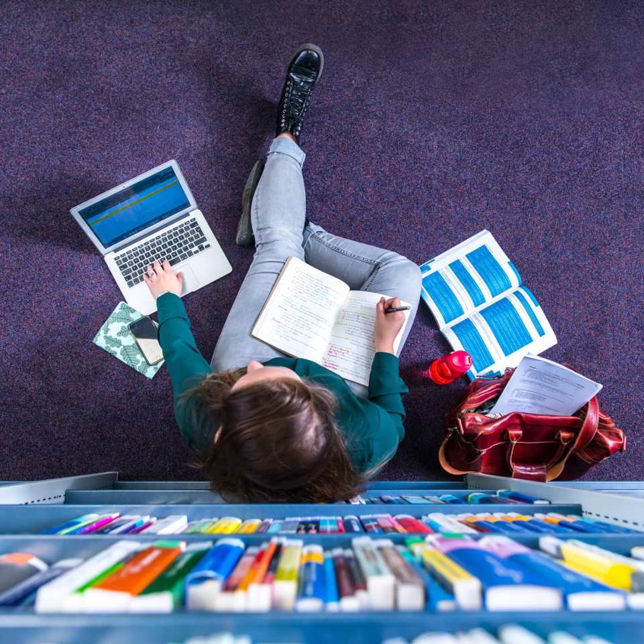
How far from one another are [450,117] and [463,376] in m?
0.94

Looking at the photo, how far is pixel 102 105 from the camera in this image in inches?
66.8

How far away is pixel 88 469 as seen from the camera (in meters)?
1.53

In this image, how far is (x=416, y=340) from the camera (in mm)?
1628

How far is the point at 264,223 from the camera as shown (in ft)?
4.75

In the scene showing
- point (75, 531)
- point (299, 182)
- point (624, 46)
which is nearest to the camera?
point (75, 531)

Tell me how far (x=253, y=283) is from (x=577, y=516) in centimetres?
95

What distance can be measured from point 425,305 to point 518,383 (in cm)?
45

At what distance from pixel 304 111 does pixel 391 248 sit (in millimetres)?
565

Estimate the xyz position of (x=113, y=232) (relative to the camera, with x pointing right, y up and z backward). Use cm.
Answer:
(-66, 28, -150)

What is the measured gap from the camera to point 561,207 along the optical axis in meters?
1.72

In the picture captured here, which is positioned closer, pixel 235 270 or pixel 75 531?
pixel 75 531

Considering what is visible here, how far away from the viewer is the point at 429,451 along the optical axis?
158 centimetres

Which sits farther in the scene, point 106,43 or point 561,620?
point 106,43

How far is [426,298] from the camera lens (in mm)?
1611

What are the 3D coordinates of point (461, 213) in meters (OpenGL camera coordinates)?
(0.50, 0.39, -1.70)

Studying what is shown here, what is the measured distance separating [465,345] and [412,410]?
282 mm

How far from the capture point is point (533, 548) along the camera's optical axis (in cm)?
68

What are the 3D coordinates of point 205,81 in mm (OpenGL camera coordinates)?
(-422, 870, -1724)

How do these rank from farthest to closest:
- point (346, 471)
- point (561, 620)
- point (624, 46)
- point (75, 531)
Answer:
point (624, 46)
point (346, 471)
point (75, 531)
point (561, 620)

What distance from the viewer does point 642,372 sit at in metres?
1.64

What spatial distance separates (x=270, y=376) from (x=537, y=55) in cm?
166

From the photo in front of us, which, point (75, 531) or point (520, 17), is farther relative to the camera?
point (520, 17)
